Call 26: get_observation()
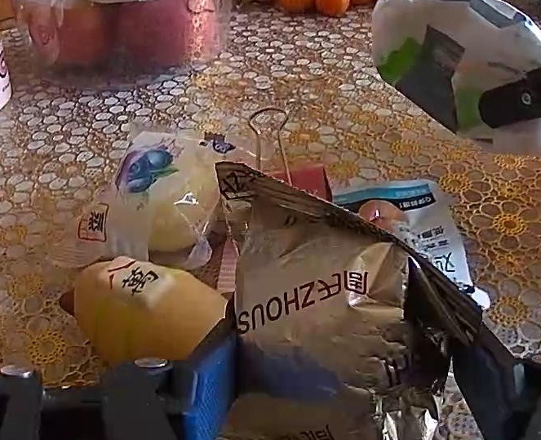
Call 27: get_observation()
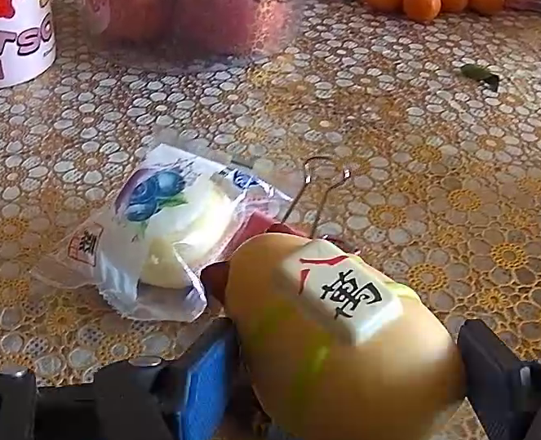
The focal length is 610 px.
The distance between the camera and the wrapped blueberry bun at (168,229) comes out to 25.2 centimetres.
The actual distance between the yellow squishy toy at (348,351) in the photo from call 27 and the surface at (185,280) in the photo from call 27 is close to 13.4 centimetres.
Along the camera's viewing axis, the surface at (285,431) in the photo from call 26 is 13.2 centimetres out.
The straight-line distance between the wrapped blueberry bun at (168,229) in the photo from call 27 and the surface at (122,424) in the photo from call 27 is 17.3 centimetres.
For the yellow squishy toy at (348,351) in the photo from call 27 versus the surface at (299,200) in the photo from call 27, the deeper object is the surface at (299,200) in the photo from call 27.
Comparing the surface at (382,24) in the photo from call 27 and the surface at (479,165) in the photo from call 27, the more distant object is the surface at (382,24) in the photo from call 27.
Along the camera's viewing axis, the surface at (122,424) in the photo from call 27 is 8.2 centimetres out.
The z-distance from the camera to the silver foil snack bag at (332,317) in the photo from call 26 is 12.8 centimetres.
